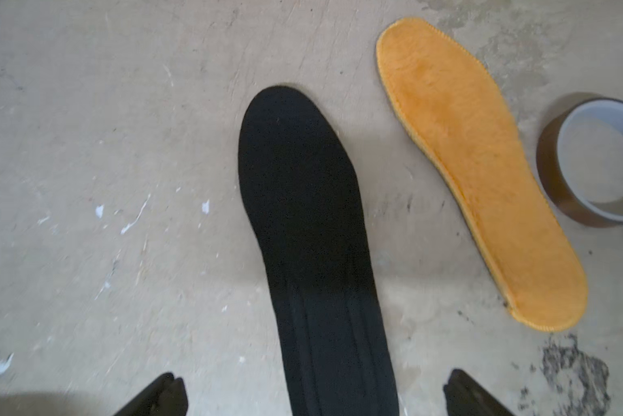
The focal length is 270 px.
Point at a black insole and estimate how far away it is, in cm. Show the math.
Location: (297, 173)
Edges: (270, 290), (371, 267)
Apparent span = √((371 − 270)² + (290 − 267)²) = 104 px
True span ≈ 6.7 cm
Depth = focal length × true span / apparent span = 270 × 6.7 / 104 = 17.4 cm
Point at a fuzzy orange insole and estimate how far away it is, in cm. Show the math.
Location: (451, 109)
Edges: (400, 19), (575, 323)
Apparent span = √((575 − 400)² + (323 − 19)²) = 351 px
True span ≈ 23.9 cm
Depth = focal length × true span / apparent span = 270 × 23.9 / 351 = 18.4 cm
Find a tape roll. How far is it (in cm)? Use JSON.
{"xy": [577, 205], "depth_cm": 18.9}
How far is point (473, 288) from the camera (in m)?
0.19
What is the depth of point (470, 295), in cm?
18.8
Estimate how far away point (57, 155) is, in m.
0.19
